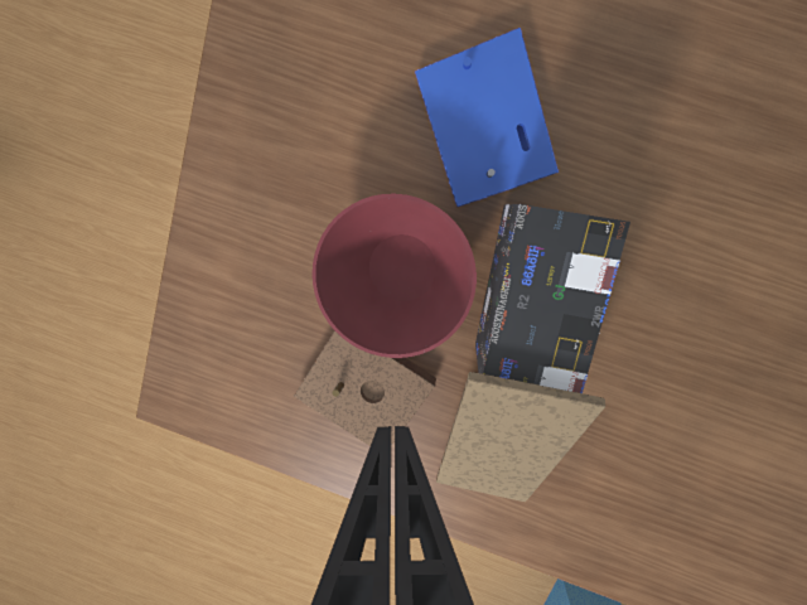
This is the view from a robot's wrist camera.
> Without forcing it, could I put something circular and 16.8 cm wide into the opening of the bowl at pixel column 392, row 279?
no
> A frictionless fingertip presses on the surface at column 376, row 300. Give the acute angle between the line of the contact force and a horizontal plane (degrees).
38 degrees
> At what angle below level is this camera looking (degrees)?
75 degrees
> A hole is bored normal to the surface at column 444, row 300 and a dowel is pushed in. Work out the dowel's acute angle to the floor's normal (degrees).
58 degrees
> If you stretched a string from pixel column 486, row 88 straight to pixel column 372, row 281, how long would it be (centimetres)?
14.2 cm
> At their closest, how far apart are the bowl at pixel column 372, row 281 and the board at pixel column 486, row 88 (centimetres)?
2.0 cm
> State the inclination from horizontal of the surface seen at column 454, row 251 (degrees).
62 degrees
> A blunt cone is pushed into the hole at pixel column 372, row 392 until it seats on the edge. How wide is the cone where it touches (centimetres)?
1.8 cm
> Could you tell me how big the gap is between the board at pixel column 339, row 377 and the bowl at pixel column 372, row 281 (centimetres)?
1.8 cm
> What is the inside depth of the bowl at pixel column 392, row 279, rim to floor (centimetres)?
4.5 cm
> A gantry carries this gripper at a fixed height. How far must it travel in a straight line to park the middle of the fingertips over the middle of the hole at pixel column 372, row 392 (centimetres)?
8.4 cm
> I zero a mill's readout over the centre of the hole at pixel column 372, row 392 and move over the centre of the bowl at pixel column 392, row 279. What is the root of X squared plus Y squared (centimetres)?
9.1 cm
